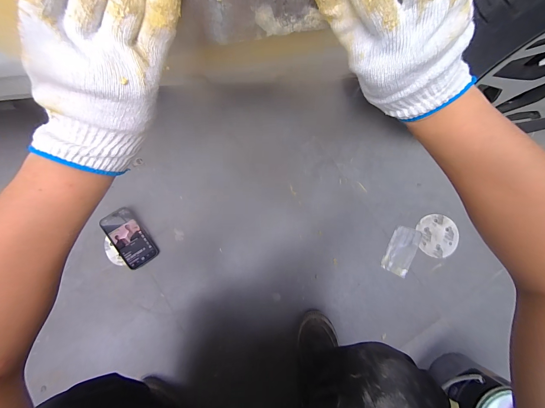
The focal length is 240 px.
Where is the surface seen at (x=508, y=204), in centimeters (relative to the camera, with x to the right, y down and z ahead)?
(21.3, 0.0, 22.1)

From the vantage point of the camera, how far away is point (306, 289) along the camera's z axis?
0.679 m

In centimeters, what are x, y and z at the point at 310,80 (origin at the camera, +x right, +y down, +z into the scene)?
(10.6, -34.2, 67.9)

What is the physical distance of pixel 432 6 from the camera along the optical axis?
0.168 meters

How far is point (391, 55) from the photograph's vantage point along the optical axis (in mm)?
189

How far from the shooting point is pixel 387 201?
28.22 inches

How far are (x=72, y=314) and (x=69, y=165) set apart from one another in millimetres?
753

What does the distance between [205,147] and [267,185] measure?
0.220 metres

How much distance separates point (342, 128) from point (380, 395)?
63.1 centimetres

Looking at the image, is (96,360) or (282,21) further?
(96,360)

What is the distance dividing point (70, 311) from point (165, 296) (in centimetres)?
31.5

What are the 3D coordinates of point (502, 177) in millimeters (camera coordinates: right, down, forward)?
(206, -24, 220)

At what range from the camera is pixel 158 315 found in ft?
2.226

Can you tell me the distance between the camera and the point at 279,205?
28.23 inches

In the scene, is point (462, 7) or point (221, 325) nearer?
point (462, 7)

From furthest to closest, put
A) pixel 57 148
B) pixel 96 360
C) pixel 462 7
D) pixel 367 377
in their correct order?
pixel 96 360 → pixel 367 377 → pixel 57 148 → pixel 462 7

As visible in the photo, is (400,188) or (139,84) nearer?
(139,84)

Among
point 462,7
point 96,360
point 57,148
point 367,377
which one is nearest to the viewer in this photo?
point 462,7

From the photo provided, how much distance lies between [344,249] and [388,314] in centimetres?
20.7

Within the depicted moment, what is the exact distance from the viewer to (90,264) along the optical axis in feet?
2.371

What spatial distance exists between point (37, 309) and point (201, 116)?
619mm

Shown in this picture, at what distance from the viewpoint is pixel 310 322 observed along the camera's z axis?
631 mm

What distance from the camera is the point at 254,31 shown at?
22.1 centimetres
